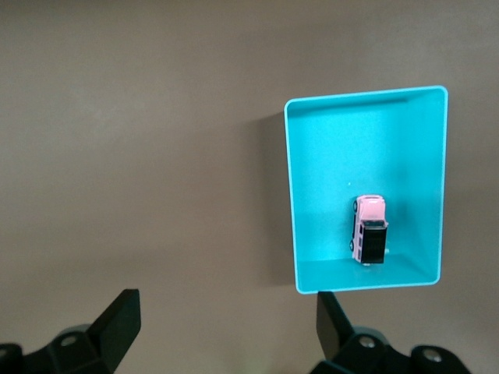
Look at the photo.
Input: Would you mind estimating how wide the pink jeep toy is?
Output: Approximately 5.8 cm
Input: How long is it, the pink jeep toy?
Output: Approximately 12.9 cm
